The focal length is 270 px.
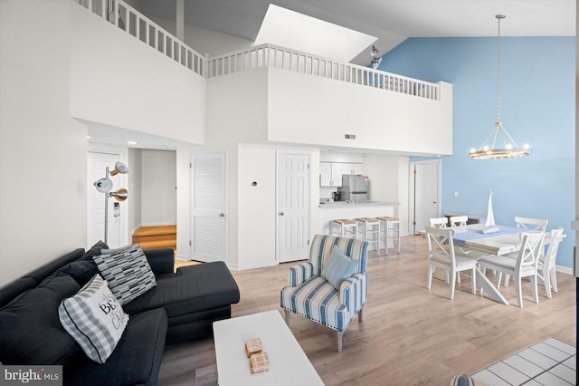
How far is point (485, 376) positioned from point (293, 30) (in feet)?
25.2

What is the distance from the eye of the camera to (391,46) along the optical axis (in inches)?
297

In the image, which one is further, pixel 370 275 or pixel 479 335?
pixel 370 275

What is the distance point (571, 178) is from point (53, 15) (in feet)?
23.2

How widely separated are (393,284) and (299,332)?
1.92 metres

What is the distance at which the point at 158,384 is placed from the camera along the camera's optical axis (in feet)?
6.48

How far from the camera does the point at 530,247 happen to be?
3252 mm

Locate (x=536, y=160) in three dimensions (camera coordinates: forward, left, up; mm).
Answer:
(4730, -4397, 573)

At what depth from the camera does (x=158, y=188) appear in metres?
6.75

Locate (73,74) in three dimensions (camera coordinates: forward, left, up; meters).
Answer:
(2.61, 2.12, 1.16)

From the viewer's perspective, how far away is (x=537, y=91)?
4.71 meters

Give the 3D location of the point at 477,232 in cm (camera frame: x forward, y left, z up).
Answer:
(402, -285, -60)

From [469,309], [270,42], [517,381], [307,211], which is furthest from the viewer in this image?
[270,42]

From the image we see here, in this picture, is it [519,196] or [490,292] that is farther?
[519,196]

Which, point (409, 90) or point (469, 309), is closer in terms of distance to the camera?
point (469, 309)

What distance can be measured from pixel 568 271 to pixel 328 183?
5026mm

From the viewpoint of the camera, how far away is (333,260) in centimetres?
275

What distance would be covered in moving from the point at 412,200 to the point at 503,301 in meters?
4.39

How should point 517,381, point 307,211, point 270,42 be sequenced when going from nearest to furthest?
point 517,381 → point 307,211 → point 270,42

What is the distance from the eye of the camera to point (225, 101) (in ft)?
15.4

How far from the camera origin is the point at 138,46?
3.39 metres

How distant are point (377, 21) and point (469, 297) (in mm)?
5338

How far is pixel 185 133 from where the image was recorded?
14.4 ft
